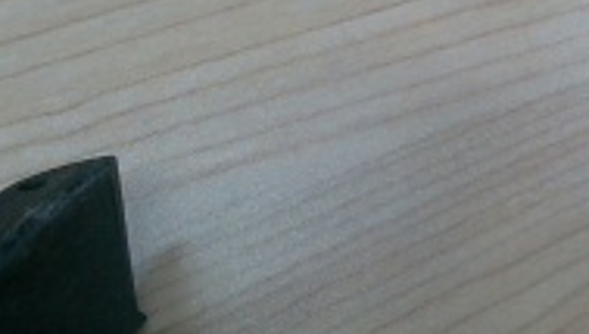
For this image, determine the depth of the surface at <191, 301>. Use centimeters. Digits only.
10.2
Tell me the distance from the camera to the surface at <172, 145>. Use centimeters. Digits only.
11.3
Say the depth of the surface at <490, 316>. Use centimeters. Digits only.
9.5
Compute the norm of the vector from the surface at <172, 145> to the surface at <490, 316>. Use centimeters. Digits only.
5.7
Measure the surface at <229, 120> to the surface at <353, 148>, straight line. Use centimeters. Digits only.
2.1
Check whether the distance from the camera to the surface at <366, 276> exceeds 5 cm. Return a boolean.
True
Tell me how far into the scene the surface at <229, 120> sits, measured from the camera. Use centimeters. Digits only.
11.4
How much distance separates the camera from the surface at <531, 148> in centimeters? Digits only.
10.5
